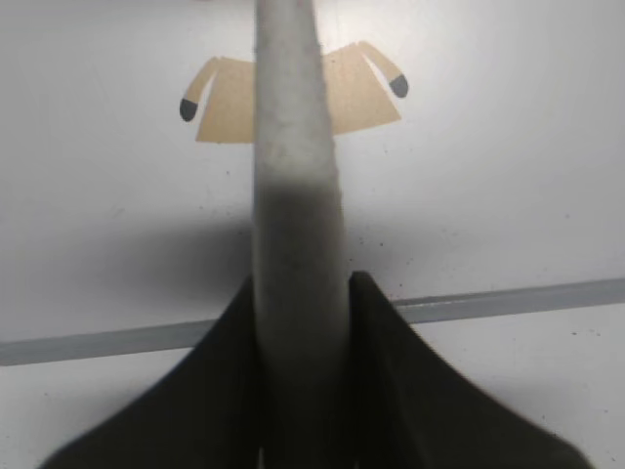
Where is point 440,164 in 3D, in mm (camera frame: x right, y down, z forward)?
(37, -15, 139)

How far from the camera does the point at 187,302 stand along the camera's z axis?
0.494ft

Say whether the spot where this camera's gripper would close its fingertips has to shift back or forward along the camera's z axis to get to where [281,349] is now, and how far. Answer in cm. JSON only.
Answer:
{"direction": "back", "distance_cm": 2.7}

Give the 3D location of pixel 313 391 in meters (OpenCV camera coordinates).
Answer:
(0.000, 0.033, 0.092)

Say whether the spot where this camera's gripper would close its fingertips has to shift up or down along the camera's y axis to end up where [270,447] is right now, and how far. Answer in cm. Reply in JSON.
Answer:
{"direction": "down", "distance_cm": 1.9}

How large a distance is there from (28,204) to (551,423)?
0.180 m

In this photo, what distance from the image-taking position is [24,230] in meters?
0.149

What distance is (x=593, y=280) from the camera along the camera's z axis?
0.143 metres

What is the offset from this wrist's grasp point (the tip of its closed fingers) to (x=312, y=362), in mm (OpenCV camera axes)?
(1, 3, -28)

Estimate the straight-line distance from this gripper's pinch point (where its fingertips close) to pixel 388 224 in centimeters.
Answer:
3.9

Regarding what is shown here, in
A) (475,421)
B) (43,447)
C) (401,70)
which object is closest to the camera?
(475,421)

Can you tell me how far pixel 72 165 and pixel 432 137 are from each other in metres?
0.107

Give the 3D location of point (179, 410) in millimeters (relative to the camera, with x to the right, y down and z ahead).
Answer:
(-19, 27, 68)

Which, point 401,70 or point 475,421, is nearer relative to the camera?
point 475,421

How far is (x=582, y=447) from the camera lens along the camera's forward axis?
0.159 meters

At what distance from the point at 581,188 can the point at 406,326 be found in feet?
0.261

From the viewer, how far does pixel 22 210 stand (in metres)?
0.149

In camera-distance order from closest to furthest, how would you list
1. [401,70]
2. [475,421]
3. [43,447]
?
1. [475,421]
2. [401,70]
3. [43,447]

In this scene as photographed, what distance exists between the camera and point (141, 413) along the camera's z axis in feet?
0.220

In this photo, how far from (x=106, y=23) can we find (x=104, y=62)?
1.1cm

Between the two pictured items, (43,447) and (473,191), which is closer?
(473,191)

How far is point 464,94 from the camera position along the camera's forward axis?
0.446 feet

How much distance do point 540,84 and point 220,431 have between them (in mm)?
123

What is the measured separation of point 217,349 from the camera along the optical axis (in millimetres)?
86

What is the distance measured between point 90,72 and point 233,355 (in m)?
0.101

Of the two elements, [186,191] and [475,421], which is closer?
[475,421]

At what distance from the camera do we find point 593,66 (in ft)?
0.437
